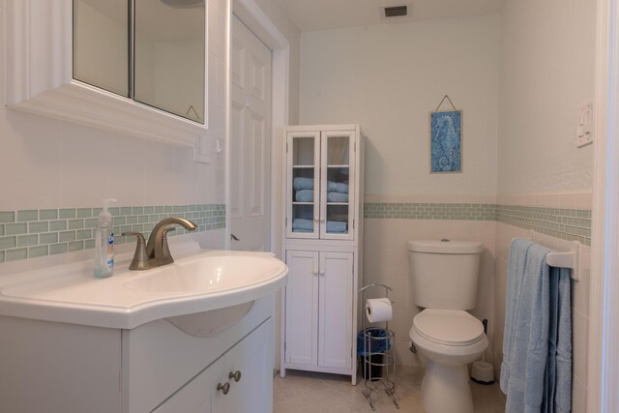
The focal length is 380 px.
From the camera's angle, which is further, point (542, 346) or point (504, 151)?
point (504, 151)

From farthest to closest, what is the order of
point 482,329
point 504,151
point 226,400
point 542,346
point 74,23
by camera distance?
point 504,151
point 482,329
point 542,346
point 226,400
point 74,23

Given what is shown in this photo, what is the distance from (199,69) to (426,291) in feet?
5.93

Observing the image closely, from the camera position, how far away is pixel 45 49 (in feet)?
2.68

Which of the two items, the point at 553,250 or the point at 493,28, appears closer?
the point at 553,250

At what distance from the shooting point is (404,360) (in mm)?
2633

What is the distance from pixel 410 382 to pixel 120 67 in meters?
2.34

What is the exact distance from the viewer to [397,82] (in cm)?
265

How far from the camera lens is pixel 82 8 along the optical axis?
902mm

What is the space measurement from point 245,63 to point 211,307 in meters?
1.69

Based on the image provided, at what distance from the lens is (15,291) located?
77cm

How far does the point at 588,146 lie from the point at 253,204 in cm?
160

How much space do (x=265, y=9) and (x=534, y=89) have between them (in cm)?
148

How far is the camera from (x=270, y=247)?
246cm

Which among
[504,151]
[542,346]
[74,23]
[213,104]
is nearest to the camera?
[74,23]

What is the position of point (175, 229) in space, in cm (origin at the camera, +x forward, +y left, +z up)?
(126, 45, -8)

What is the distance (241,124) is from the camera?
2072mm

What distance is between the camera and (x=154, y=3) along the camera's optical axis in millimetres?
1187

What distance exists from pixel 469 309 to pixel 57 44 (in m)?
2.37

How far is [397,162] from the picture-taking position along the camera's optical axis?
2.65 metres

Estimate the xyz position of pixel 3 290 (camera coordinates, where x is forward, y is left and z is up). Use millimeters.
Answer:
(764, 619, -170)

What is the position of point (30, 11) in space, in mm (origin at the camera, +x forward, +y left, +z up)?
(801, 591, 414)

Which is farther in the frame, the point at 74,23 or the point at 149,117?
the point at 149,117
